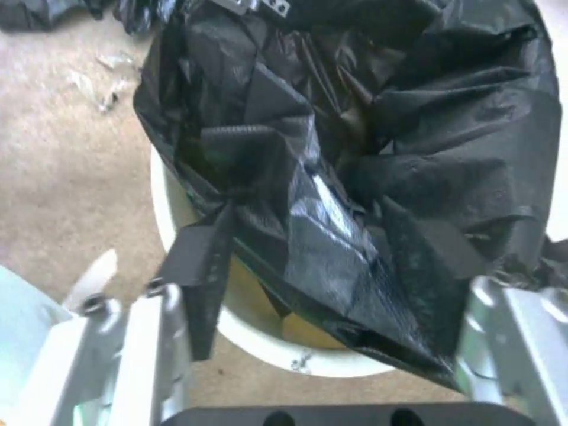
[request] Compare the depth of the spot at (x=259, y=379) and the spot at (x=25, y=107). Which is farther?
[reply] the spot at (x=25, y=107)
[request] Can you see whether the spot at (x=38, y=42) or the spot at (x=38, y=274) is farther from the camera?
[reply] the spot at (x=38, y=42)
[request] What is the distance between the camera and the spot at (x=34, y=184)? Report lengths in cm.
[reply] 56.6 cm
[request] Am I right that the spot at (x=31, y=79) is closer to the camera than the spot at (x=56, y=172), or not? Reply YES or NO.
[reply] NO
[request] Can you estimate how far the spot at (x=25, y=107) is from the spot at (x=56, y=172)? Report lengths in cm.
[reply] 18.2 cm
